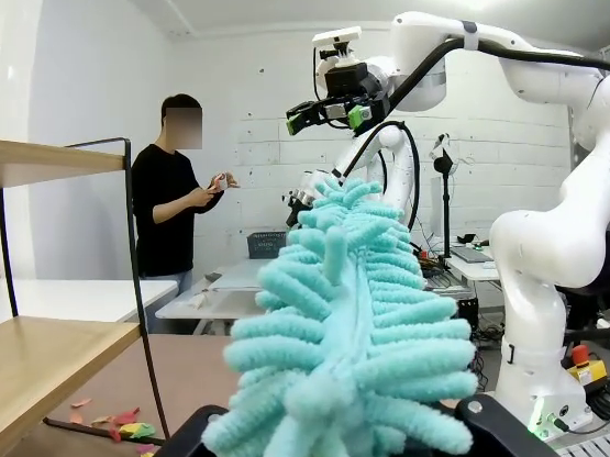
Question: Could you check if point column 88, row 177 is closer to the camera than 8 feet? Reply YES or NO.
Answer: YES

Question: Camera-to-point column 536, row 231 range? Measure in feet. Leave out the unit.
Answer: 1.7

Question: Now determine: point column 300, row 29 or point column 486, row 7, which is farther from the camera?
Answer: point column 300, row 29

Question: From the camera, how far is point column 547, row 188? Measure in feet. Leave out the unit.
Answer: 10.3

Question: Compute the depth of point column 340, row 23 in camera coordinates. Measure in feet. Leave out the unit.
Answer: 10.2

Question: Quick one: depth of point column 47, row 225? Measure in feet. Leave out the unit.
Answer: 5.4

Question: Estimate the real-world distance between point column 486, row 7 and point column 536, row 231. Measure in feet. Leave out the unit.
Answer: 9.9

